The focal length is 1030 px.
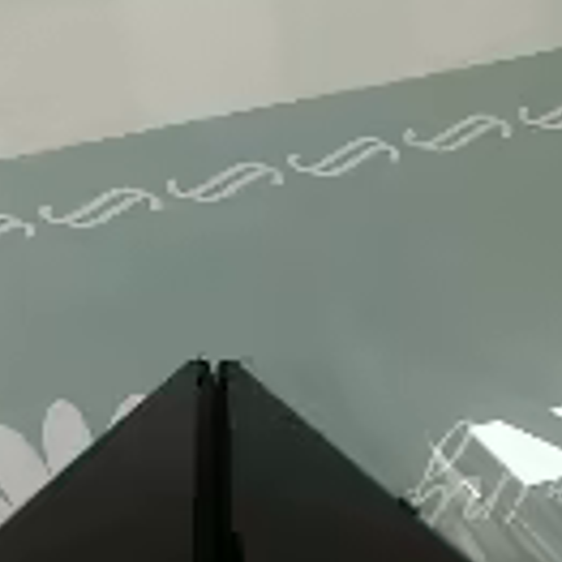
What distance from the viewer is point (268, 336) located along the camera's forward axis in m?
0.307

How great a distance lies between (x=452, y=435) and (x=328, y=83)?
12.2 cm

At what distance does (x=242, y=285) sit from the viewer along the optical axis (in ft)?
0.982

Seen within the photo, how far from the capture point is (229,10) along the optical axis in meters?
0.274

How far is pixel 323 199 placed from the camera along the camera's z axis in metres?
0.298

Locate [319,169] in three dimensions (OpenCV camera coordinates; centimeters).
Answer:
(1.1, -3.2, 29.5)

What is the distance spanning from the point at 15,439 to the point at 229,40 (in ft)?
0.422

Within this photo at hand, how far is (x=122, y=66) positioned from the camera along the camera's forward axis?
0.889ft

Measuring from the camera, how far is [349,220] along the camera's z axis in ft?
0.993

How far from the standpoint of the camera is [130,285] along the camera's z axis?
290 millimetres

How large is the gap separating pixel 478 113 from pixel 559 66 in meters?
0.028

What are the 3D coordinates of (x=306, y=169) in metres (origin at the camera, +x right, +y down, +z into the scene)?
(0.007, -0.032, 0.294)

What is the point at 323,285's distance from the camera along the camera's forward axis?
1.005 ft

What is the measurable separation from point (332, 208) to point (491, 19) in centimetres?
7.0

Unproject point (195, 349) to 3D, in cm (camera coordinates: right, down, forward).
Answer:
(-2.5, 2.0, 30.2)

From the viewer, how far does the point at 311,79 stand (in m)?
0.286

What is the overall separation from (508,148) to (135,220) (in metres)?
0.113

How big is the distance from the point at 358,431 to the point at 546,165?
10.0 centimetres
